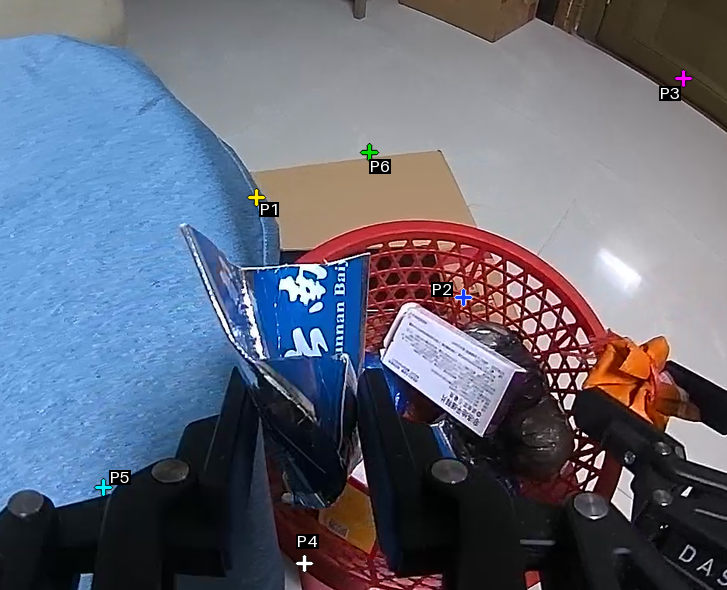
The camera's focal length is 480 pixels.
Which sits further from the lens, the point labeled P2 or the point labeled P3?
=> The point labeled P3.
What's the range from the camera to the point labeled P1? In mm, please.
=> Approximately 343 mm.
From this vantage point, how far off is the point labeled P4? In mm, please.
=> Approximately 203 mm.
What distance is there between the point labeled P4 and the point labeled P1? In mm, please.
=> Approximately 253 mm.
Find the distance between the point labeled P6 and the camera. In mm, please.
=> Approximately 1179 mm.
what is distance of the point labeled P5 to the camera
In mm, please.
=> Approximately 171 mm.
